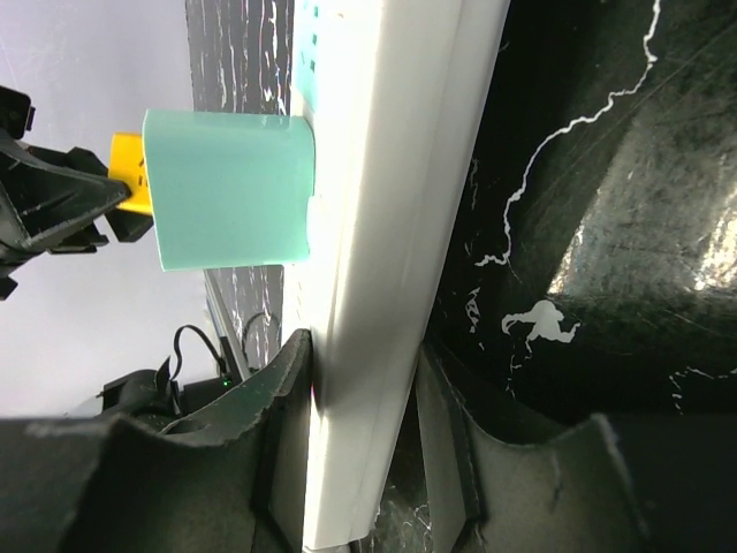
Is the point at (708, 62) set back farther from the camera than the point at (156, 281)? (yes/no)
=> no
Which one is deeper in the image, the point at (682, 340) or the point at (551, 182)?
=> point at (551, 182)
What distance is the point at (389, 479) from the camera at (centimeters)? Just the number.
=> 19.8
Compute the norm of the vector from the point at (682, 340) to the point at (708, 62). I need it in centimeters. Just the number.
=> 4.5
what is distance of the point at (597, 461) to the camera
I need it in centimeters. Just the number.
=> 3.8
What's the camera depth reading for the point at (358, 296) (centimeters)? Just the number.
=> 11.1
Roughly how far is the point at (358, 296) from the point at (156, 281) in the actual scene (centimeters)? Just the number.
=> 77.9
How far are the point at (551, 182) and the point at (389, 479) from each other (centimeters)? Just the number.
=> 15.1
